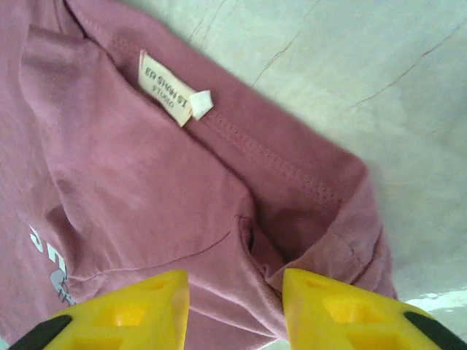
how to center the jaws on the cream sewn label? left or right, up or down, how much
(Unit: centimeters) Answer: 3.1 centimetres to the left; 5.1 centimetres up.
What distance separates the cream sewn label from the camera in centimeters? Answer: 13.1 centimetres.
